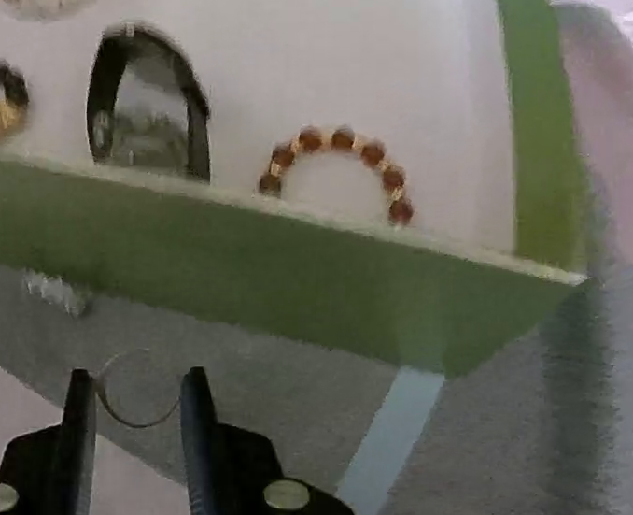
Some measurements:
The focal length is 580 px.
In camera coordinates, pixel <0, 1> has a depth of 21.2 centimeters.
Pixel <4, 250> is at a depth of 15.6 centimeters.
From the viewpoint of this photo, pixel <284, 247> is 11.9 centimeters away.
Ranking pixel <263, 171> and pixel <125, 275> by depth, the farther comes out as pixel <263, 171>.
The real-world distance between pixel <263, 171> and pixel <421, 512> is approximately 12.1 centimeters.
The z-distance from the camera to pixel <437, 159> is 20.7 centimeters.
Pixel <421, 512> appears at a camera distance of 15.3 centimeters.
